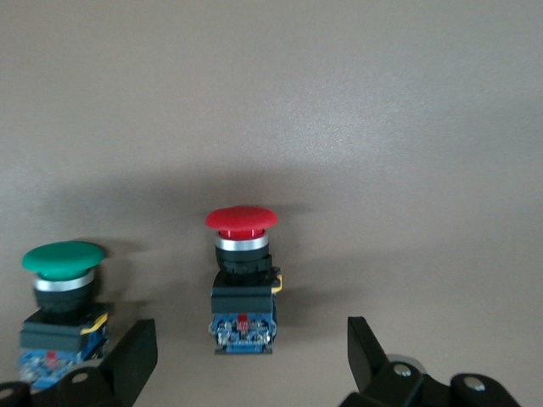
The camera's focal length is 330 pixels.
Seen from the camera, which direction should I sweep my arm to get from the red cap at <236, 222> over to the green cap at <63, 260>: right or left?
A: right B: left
B

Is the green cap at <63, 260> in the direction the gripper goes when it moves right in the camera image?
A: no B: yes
A

